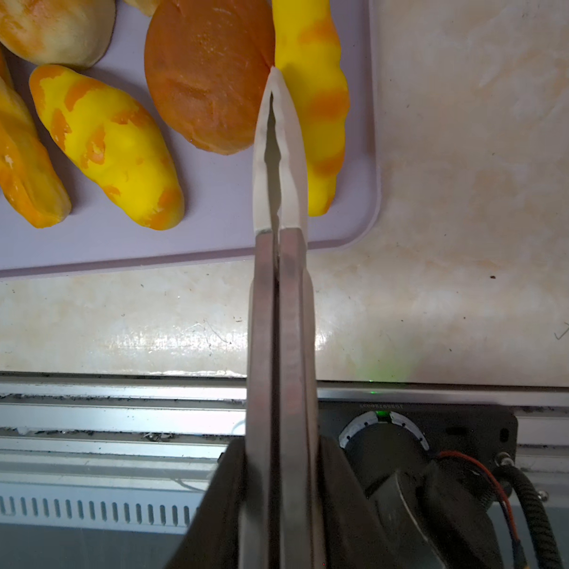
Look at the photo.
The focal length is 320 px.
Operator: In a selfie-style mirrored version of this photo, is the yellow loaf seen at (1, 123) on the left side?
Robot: no
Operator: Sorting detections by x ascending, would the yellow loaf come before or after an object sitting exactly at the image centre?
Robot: before
